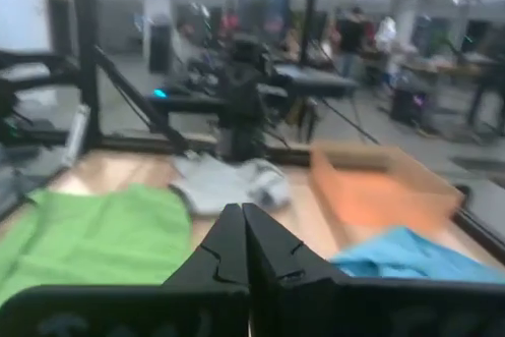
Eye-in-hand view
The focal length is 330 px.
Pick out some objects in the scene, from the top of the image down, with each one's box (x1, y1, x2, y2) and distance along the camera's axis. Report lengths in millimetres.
- cardboard box: [310, 142, 462, 235], 681 mm
- gray cloth: [171, 155, 290, 215], 591 mm

